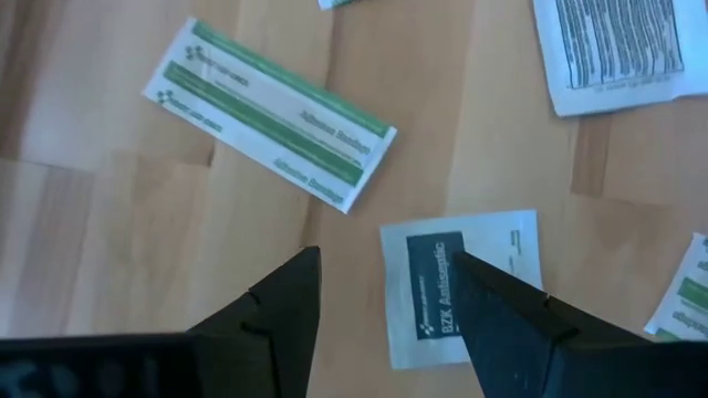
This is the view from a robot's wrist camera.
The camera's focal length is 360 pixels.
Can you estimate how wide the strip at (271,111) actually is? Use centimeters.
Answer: 3.5 cm.
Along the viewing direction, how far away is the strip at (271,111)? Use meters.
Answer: 0.132 m.
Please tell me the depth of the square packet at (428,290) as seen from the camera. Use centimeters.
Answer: 12.7 cm.
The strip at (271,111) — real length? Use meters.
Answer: 0.090 m.
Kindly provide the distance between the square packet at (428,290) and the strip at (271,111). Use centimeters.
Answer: 8.6 cm.
